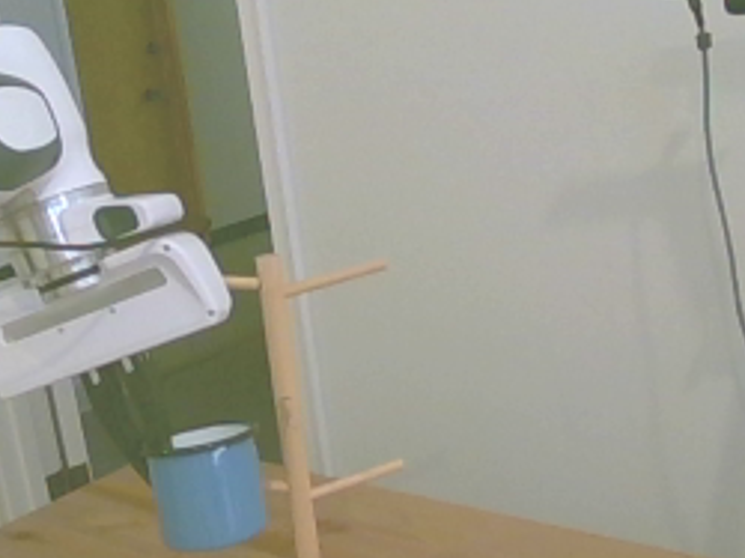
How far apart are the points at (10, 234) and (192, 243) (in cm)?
13.0
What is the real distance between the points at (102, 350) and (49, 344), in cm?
4.3
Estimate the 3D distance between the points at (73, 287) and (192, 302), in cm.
9.3
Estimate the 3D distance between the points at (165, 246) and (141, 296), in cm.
4.5
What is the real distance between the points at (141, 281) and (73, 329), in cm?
6.6
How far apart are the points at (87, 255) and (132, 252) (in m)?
0.035
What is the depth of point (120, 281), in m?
0.857
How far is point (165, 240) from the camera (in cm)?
83.3
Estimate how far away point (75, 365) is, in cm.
87.4
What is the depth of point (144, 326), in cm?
85.5
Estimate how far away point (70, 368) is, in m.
0.875
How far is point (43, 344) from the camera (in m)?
0.876
